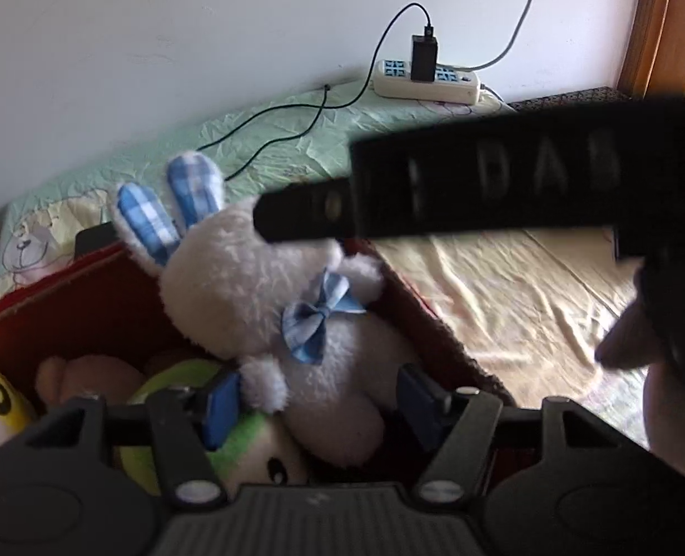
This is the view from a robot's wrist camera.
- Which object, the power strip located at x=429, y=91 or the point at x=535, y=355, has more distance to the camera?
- the power strip located at x=429, y=91
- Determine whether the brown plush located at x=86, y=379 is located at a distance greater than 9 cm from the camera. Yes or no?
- yes
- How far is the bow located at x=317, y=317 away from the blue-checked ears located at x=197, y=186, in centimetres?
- 8.4 cm
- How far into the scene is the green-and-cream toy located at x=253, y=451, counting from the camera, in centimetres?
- 14.5 cm
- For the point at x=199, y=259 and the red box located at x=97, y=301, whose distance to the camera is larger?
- the red box located at x=97, y=301
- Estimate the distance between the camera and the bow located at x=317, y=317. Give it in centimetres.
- 17.2 cm
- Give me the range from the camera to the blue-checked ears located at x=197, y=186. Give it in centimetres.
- 18.4 cm
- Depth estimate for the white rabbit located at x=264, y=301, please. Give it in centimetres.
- 16.4 cm
